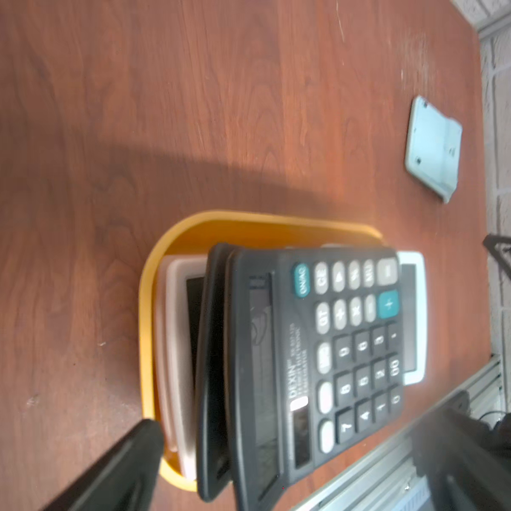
[INFO] distance from fingertips to the calculator at 314,314 (millimetres): 69
